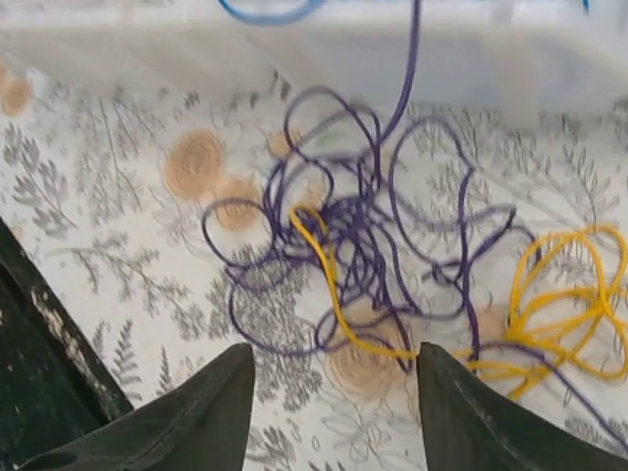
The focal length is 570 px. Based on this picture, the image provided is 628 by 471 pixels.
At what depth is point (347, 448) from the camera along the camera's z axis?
237mm

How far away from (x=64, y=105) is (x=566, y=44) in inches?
12.54

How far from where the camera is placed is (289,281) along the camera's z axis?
10.74 inches

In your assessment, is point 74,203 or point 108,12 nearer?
point 108,12

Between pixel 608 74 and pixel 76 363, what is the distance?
0.979 ft

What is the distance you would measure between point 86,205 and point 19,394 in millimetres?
119

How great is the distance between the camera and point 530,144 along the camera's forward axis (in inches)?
9.46

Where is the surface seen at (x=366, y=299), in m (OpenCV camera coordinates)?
(0.023, 0.029, 0.252)

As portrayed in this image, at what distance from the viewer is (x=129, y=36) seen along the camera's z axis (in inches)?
10.17

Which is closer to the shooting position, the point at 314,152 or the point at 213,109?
the point at 314,152

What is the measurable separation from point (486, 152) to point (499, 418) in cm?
17.6

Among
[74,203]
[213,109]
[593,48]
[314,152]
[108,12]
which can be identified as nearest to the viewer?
[593,48]

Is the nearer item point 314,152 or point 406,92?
point 406,92

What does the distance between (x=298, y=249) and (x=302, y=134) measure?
61 millimetres

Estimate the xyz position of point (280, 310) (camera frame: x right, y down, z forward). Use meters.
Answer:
(-0.016, 0.036, 0.271)

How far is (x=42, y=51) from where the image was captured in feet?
1.00

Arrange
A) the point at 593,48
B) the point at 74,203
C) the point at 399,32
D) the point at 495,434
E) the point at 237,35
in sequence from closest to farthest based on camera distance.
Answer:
the point at 495,434 < the point at 593,48 < the point at 399,32 < the point at 237,35 < the point at 74,203

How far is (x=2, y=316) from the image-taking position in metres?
0.36

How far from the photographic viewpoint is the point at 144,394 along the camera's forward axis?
0.29 meters

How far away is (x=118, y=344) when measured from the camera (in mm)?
309

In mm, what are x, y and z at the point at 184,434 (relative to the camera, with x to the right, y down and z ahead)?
(-20, 30, 85)

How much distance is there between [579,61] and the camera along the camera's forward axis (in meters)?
0.18

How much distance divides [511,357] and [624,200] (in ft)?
0.25
